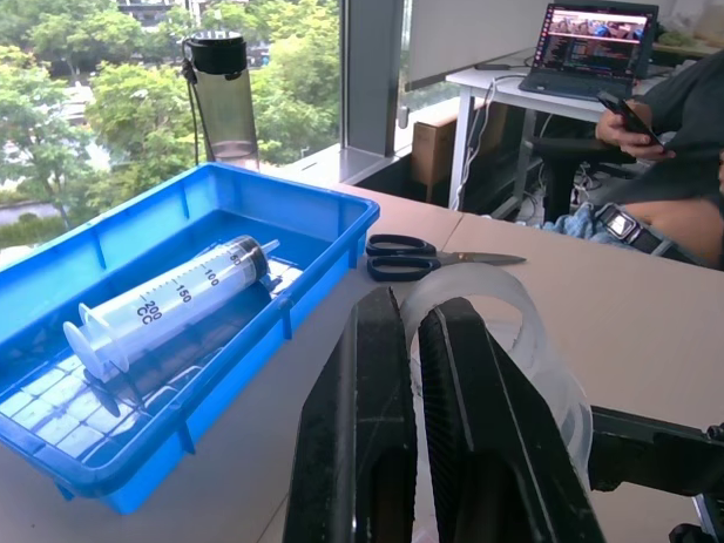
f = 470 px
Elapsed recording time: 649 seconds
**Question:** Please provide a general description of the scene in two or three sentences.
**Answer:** A black gripper is positioned over a light-coloured table, near a roll of translucent tape-like material, a pair of scissors and a blue tray containing a large syringe. A bottle stands by a window overlooking green trees. In the background, a person holds a phone near a desk with an open laptop.

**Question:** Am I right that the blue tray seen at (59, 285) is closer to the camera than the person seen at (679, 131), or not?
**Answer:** Yes

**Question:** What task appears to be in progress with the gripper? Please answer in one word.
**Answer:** Grasping

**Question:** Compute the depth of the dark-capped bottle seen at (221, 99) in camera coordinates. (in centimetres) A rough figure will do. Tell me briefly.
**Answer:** I'd estimate 56 centimeters.

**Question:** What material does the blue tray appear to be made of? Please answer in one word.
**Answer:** Plastic

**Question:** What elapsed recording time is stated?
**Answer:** The stated elapsed recording time is 649 seconds.

